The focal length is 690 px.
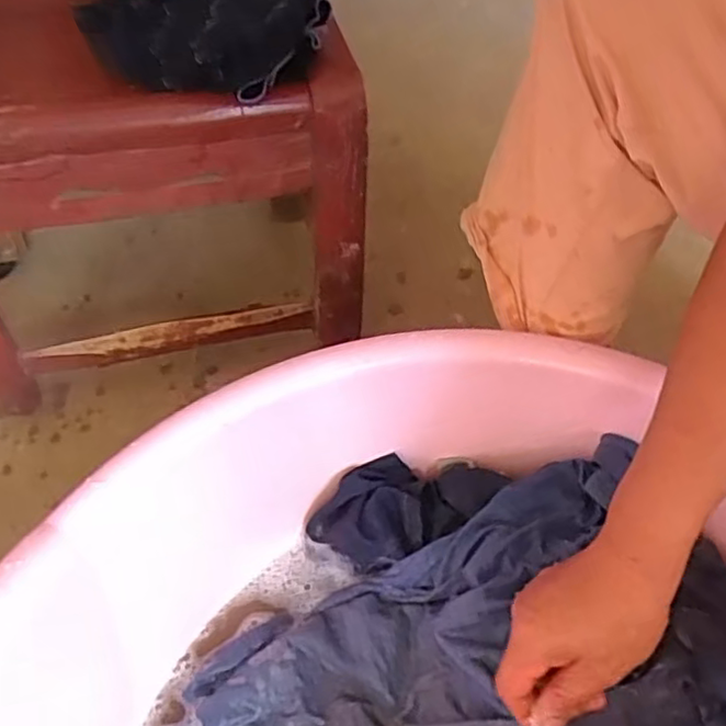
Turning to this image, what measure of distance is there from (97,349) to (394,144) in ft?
1.72

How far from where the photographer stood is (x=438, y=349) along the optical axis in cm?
49.3

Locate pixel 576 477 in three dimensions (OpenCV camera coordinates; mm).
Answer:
(155, 83, 492)

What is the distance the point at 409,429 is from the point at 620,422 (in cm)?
15.6

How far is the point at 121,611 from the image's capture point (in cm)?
47.9

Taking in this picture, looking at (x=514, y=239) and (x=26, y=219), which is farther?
(x=26, y=219)

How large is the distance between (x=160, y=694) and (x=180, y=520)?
0.13 meters

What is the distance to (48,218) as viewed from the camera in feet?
1.87

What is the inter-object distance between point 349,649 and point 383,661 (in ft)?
0.09

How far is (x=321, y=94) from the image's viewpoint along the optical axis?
0.56 m

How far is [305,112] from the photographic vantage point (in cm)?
55.7

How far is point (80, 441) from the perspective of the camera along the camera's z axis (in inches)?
28.28

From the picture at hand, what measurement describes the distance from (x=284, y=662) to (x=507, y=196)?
14.71 inches

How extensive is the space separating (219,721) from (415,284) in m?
0.51

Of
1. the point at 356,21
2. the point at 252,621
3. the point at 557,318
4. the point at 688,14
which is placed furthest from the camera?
the point at 356,21

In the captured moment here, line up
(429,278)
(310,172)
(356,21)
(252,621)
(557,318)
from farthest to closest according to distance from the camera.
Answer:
(356,21), (429,278), (310,172), (252,621), (557,318)

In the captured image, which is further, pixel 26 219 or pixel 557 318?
pixel 26 219

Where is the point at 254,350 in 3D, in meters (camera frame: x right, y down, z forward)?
(-0.118, -0.014, 0.783)

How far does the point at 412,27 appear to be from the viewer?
1145 mm

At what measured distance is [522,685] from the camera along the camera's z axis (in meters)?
0.40

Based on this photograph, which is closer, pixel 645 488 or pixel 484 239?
pixel 645 488

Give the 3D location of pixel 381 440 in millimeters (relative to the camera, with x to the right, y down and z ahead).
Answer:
(15, 60, 536)

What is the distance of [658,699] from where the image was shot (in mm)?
410
